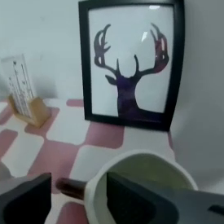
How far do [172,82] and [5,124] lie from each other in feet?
1.20

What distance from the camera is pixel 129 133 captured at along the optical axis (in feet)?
0.71

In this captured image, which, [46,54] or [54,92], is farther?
[54,92]

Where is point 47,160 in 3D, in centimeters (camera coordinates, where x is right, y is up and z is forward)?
(-10.3, -8.3, 17.6)

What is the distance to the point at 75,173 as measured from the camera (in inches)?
6.48

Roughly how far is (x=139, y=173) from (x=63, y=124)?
0.17 meters

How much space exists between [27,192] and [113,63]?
0.19m

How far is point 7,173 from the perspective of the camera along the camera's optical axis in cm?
13.1

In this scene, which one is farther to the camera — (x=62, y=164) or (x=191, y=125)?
(x=191, y=125)

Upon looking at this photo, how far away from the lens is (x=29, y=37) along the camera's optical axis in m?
0.22

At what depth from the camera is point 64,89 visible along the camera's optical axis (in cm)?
28.7

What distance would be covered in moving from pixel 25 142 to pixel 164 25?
0.31 metres

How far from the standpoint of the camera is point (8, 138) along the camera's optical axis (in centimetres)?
20.2

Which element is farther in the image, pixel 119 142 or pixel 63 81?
pixel 63 81

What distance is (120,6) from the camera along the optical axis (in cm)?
15.1

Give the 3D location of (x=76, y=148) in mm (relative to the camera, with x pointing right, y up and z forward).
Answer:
(-58, -62, 194)

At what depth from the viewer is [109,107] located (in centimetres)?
21.8
